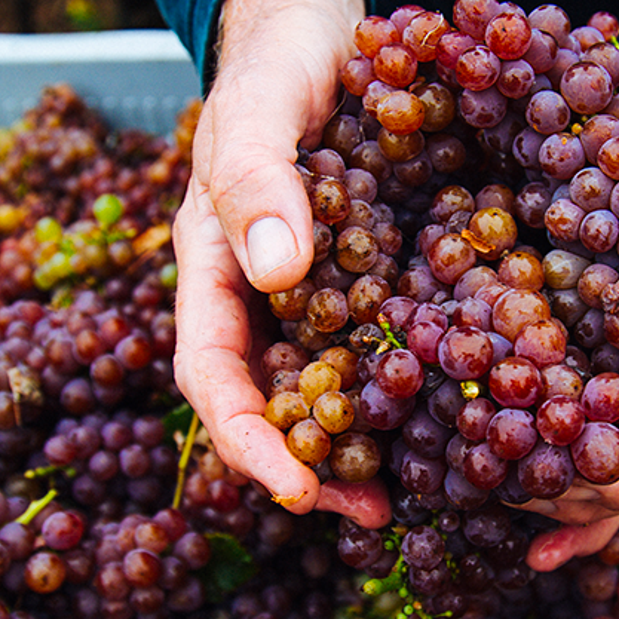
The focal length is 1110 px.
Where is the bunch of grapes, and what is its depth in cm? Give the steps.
Location: (487, 273)
Opposite edges: (423, 593), (549, 5)
Size in pixels = √((549 − 423)² + (593 − 5)²) = 601 px
Real size ≈ 22.0 cm
Depth = focal length × real size / size in pixels = 1110 × 22.0 / 601 = 40.6 cm
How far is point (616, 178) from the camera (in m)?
0.406
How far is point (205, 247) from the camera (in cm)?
46.0
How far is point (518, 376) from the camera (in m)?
0.367
